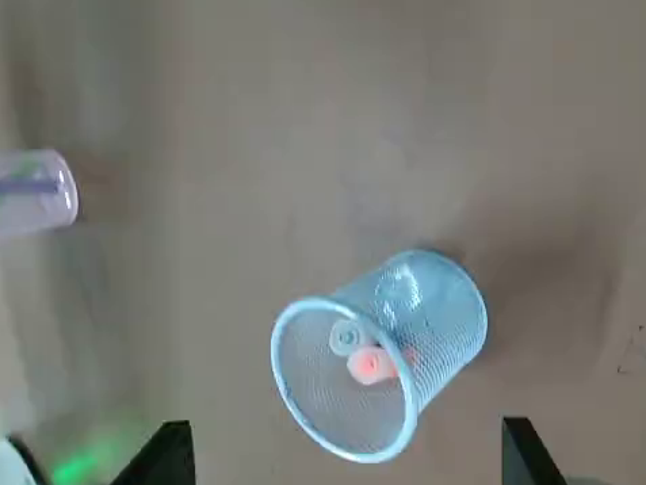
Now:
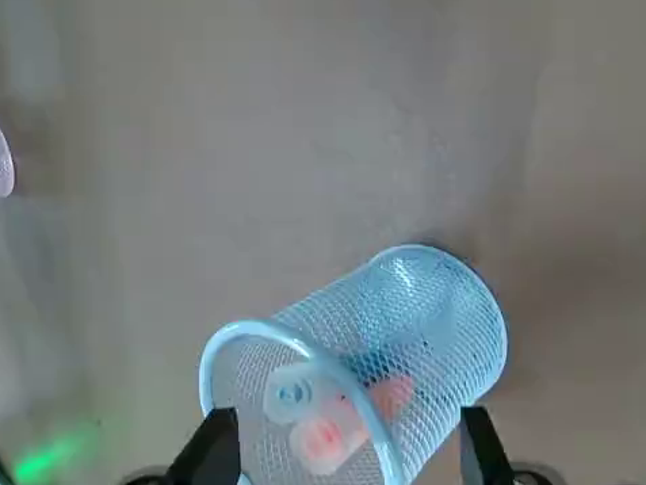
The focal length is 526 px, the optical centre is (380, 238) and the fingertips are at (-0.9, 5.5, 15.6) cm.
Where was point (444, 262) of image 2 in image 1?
[440, 261]
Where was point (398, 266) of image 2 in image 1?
[406, 266]
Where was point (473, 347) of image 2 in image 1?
[462, 324]
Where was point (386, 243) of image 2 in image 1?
[393, 249]
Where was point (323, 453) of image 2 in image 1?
[368, 374]
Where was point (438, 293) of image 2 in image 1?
[435, 284]
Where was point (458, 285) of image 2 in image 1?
[450, 277]
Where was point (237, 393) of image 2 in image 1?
[299, 353]
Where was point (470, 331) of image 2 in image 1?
[460, 312]
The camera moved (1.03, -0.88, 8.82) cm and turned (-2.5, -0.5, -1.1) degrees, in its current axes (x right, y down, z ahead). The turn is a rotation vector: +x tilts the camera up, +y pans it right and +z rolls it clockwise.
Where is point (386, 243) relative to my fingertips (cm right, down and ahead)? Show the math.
In image 1: (393, 249)
Lens distortion: small, but the point shifts too little to triangulate reliably
Estimated depth ~ 24.9 cm
Right of the camera = (x - centre x) * depth / focal length = (386 - 380) * 24.9 / 526 = 0.3 cm
Down from the camera = (y - centre y) * depth / focal length = (243 - 238) * 24.9 / 526 = 0.2 cm
From the fingertips = (right, down, depth) - fingertips = (0.3, 0.2, 24.9) - (-0.9, 5.5, 15.6) = (1.2, -5.3, 9.3) cm
Between the fingers? no
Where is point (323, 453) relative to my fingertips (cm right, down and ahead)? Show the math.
In image 1: (368, 374)
Lens distortion: small
Corrected for the turn = (368, 374) rotated by (2.5, 0.5, 1.1) degrees = (370, 350)
Shift in y = 350 - 453 = -103 px
Pixels from centre = 350 - 238 = 112 px
Depth = (focal length * move down - pixels from centre * move ahead) / shift = (526 * (-0.88) - 112 * 8.82) / (-103) = (-462.88 - 987.84) / (-103) = -1450.72 / (-103) = 14.1 cm
Right of the camera = (x - centre x) * depth / focal length = (323 - 380) * 14.1 / 526 = -1.5 cm
Down from the camera = (y - centre y) * depth / focal length = (453 - 238) * 14.1 / 526 = 5.8 cm
From the fingertips = (right, down, depth) - fingertips = (-1.5, 5.8, 14.1) - (-0.9, 5.5, 15.6) = (-0.6, 0.3, -1.5) cm
Between the fingers? yes
